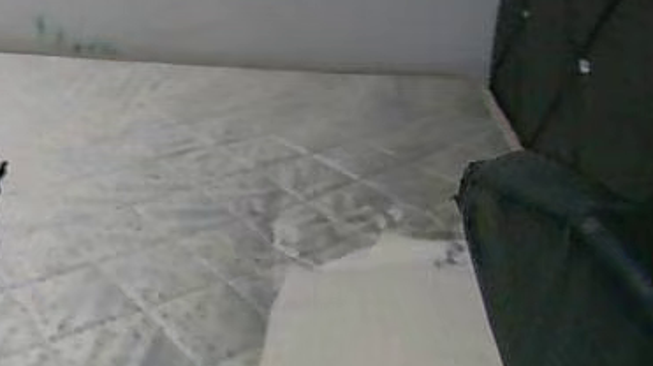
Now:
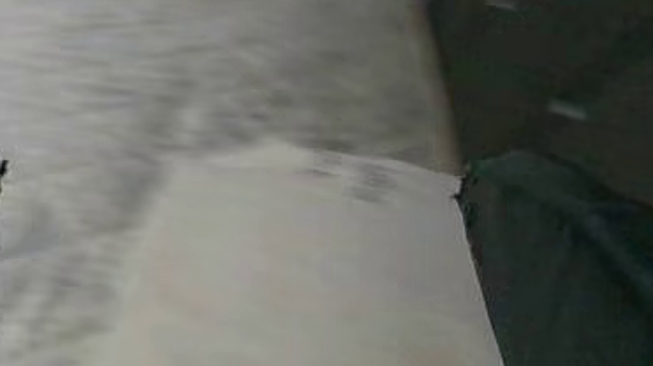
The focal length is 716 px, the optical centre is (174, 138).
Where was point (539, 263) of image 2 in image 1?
on the gripper
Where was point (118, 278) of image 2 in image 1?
out of view
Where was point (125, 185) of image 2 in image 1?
[236, 305]
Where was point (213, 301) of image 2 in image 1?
out of view
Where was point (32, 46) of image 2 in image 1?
[116, 181]
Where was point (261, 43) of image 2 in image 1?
[339, 146]
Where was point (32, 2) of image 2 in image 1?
[108, 139]
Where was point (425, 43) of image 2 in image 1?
[504, 122]
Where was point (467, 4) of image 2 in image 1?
[543, 76]
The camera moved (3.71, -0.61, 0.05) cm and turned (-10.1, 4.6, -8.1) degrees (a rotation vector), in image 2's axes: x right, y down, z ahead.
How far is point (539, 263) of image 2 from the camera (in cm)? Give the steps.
Same point in image 1: it moves with the camera, so can't triangulate
Depth by eye ≈ 8.2 cm
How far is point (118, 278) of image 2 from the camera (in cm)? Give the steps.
Same point in image 1: out of view, so can't triangulate
Depth by eye ≈ 59.9 cm
